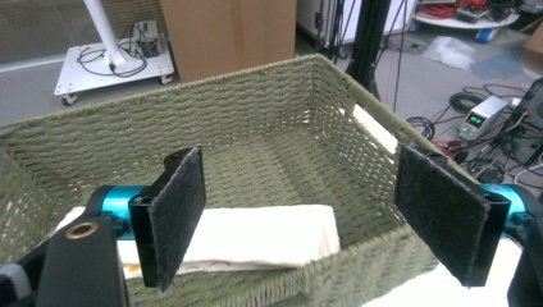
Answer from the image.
If I'm looking through this camera, how far away is the point at column 236, row 285? Answer in centimetres.
about 27.2 cm
Next, the distance between the point at column 132, row 228 and the point at column 119, row 228. Answer in centimetres.
about 0.6 cm
From the camera, how far is the point at column 104, row 173? Answer in centimetres.
about 35.8 cm
depth of the point at column 405, row 109
Answer in centimetres.
about 163.2 cm
Is the point at column 208, row 289 less than 59 cm from the camera?
yes
What's the depth of the point at column 277, row 200 in this frame? Answer in centimetres.
about 34.6 cm
Estimate, in the real 3D scene, the distance from the point at column 104, row 173 to the point at column 405, row 109. Answer in centimetres.
about 164.6 cm
